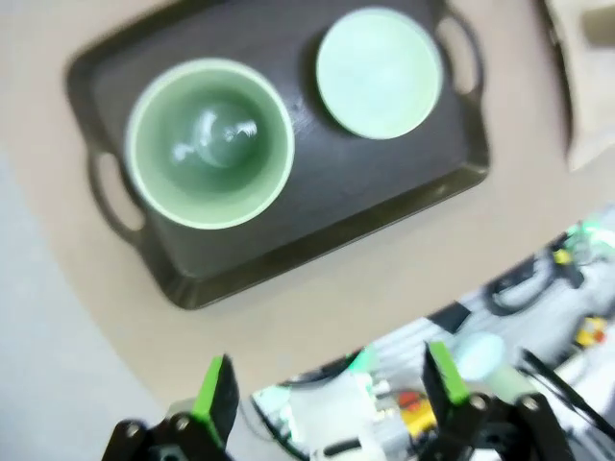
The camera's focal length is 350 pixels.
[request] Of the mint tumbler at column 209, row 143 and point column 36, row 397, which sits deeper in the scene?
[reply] Point column 36, row 397 is the more distant one.
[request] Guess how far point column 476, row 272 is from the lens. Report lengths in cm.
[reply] About 43.5 centimetres from the camera.
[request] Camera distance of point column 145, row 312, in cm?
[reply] About 36.4 centimetres.
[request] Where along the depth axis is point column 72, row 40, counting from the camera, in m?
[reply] 0.252 metres.
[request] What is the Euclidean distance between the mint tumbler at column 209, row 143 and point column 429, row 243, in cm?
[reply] Roughly 27.3 centimetres in a straight line.
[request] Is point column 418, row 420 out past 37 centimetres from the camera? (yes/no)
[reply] yes
